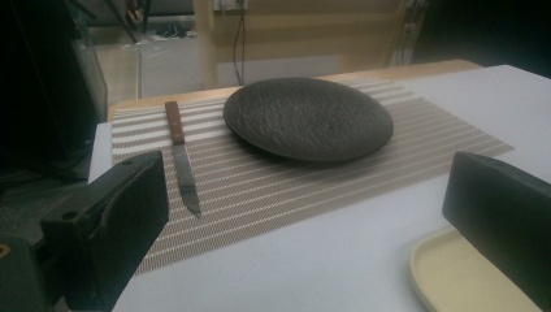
Which one is more in the foreground, pixel (20, 29) or pixel (399, 47)?
Answer: pixel (20, 29)
What is the true 3D distance from pixel (519, 73) to pixel (34, 146)?
Answer: 153.4 cm
Which is closer to where the photo was taken from, pixel (316, 25) or pixel (268, 273)?
Answer: pixel (268, 273)
Find the real distance, not the image one, between pixel (20, 29) and pixel (268, 273).
Answer: 113.7 cm
Estimate how far pixel (316, 25) lies from pixel (399, 47) in the physical scene.
Answer: 59.9 cm
Pixel (519, 73) is how far from the camera?
Answer: 57.4 cm
